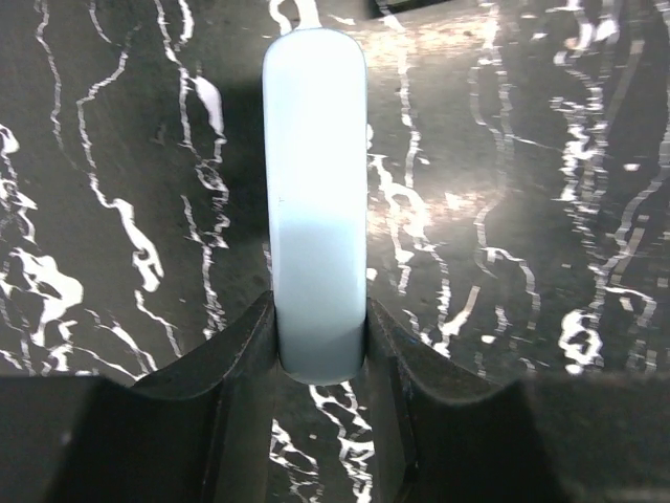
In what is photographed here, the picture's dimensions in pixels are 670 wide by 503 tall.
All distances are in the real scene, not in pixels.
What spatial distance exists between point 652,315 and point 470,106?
190 mm

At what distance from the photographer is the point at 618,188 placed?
0.229m

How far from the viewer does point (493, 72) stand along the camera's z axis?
201 mm

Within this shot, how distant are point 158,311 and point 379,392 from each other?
16.6cm

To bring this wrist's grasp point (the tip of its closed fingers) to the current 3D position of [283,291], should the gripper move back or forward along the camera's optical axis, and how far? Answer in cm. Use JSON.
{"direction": "back", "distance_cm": 2.8}

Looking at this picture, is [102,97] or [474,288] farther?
[474,288]

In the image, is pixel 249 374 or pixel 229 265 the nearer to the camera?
pixel 249 374

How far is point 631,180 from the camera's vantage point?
0.228 metres

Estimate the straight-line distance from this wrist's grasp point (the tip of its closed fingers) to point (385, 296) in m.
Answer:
0.099

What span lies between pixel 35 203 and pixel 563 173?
0.912 feet

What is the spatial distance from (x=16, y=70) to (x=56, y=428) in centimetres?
21.5

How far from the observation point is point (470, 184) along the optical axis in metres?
0.221

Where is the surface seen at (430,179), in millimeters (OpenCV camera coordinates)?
(55, -40, 218)

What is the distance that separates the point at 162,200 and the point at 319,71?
136 mm

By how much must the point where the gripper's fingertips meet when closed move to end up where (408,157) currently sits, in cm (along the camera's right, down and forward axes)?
(4.4, -6.8, 6.3)

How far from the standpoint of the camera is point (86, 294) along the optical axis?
0.735ft

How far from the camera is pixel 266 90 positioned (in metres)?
0.106

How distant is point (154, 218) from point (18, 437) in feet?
0.643

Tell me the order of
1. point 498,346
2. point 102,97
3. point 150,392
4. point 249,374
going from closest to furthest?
point 150,392 < point 249,374 < point 102,97 < point 498,346

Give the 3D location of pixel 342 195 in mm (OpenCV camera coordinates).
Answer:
(4, -16, 112)

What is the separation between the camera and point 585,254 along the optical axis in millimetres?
243

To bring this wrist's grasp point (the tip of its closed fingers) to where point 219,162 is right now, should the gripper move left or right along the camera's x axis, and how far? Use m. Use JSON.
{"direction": "left", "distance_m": 0.052}

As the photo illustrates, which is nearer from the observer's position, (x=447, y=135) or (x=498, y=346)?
(x=447, y=135)

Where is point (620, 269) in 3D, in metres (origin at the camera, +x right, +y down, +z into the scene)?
(0.180, 0.009, 0.249)

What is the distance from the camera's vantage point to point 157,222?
8.39 inches

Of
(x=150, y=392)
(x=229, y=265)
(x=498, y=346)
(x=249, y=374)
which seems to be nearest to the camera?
(x=150, y=392)

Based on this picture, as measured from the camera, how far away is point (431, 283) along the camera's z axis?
241mm
